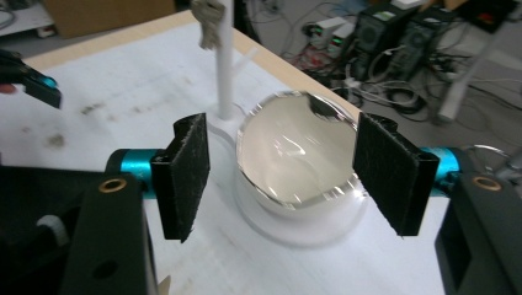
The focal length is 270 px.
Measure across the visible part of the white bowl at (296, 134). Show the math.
True span ~ 12.8 cm
Edges: (295, 92), (297, 216)
Span in the image = sqrt((297 - 295)**2 + (216 - 92)**2) = 124 px
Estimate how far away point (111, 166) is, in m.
0.082
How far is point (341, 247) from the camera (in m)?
0.296
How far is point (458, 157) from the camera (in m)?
0.082
